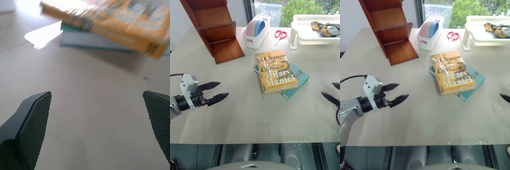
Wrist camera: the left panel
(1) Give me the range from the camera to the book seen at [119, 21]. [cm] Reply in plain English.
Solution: Along the camera's viewing axis, the book seen at [119, 21] is 22.1cm out.
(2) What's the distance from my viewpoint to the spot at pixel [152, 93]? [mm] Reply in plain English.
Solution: In this image, the depth of the spot at pixel [152, 93] is roughly 93mm.
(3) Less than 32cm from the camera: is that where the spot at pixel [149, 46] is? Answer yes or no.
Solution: yes
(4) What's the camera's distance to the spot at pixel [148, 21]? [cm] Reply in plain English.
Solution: The distance from the camera to the spot at pixel [148, 21] is 23.0cm.
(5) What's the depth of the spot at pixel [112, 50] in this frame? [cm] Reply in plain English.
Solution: The distance between the lens and the spot at pixel [112, 50] is 24.4cm.
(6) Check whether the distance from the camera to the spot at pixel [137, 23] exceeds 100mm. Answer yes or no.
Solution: yes
